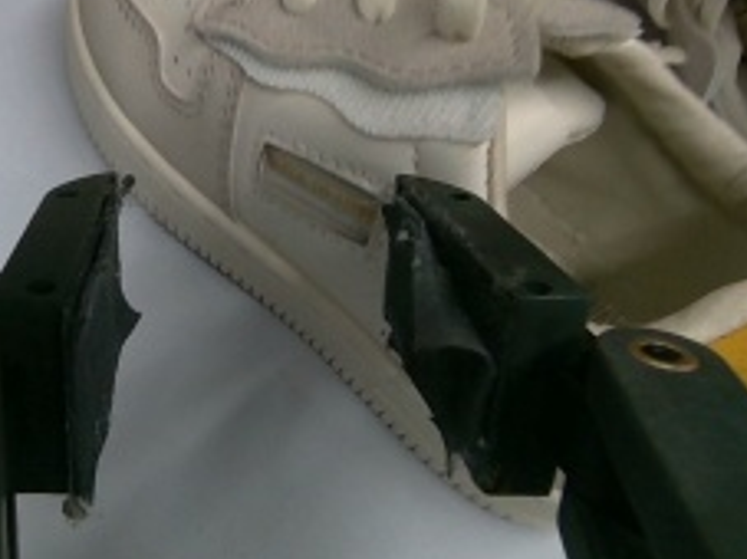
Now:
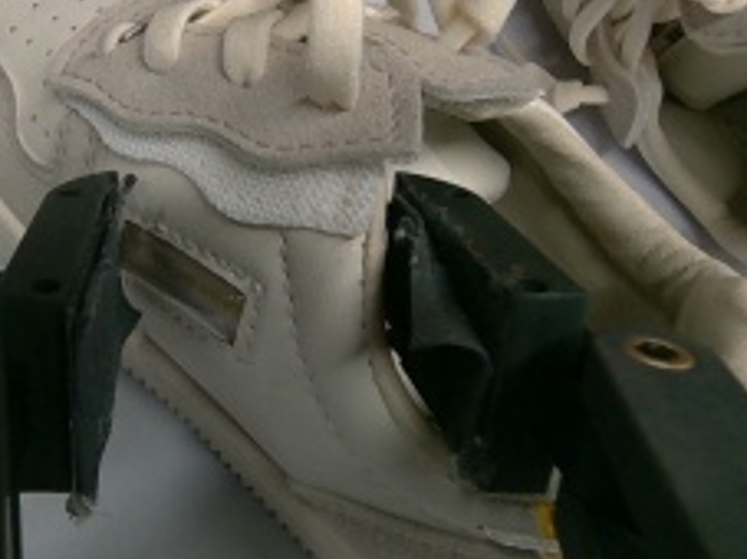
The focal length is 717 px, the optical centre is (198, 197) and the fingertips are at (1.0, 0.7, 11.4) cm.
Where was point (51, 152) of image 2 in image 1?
[193, 88]
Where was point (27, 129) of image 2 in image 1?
[171, 70]
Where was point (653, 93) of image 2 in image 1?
[731, 52]
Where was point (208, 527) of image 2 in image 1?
[305, 423]
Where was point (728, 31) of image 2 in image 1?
out of view
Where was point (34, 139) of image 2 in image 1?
[177, 78]
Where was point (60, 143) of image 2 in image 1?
[203, 79]
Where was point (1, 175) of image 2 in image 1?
[142, 112]
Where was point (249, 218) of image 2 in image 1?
[385, 132]
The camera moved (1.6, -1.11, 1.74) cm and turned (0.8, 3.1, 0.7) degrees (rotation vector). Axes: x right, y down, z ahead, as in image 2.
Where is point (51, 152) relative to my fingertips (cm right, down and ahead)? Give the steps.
Match in image 1: (193, 88)
Lens distortion: small
Corrected for the turn = (193, 88) rotated by (-0.8, -3.1, -0.7) degrees = (153, 98)
Parallax in x = 153 − 51 = 102 px
Pixels from centre = 153 − 198 = -45 px
Depth = (focal length × move right − pixels from centre × move ahead) / parallax = (717 × 1.6 − (-45) × 1.74) / 102 = (1147.2 − (-78.3)) / 102 = 1225.5 / 102 = 12.0 cm
Right of the camera = (x − centre x) × depth / focal length = (51 − 198) × 12.0 / 717 = -2.5 cm
Down from the camera = (y − centre y) × depth / focal length = (152 − 197) × 12.0 / 717 = -0.8 cm
Offset = (right, down, depth) − fingertips = (-2.5, -0.8, 12.0) − (1.0, 0.7, 11.4) = (-3.5, -1.5, 0.6) cm
Is that point where the fingertips would close? maybe
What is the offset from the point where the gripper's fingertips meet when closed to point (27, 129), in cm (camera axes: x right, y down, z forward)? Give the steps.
Match in image 1: (171, 70)
Lens distortion: small
Corrected for the turn = (171, 70) rotated by (-0.8, -3.1, -0.7) degrees = (131, 80)
Parallax in x = 131 − 27 = 104 px
Pixels from centre = 131 − 198 = -67 px
Depth = (focal length × move right − pixels from centre × move ahead) / parallax = (717 × 1.6 − (-67) × 1.74) / 104 = (1147.2 − (-116.58)) / 104 = 1263.78 / 104 = 12.2 cm
Right of the camera = (x − centre x) × depth / focal length = (27 − 198) × 12.2 / 717 = -2.9 cm
Down from the camera = (y − centre y) × depth / focal length = (129 − 197) × 12.2 / 717 = -1.2 cm
Offset = (right, down, depth) − fingertips = (-2.9, -1.2, 12.2) − (1.0, 0.7, 11.4) = (-3.9, -1.9, 0.8) cm
Is that point where the fingertips would close? maybe
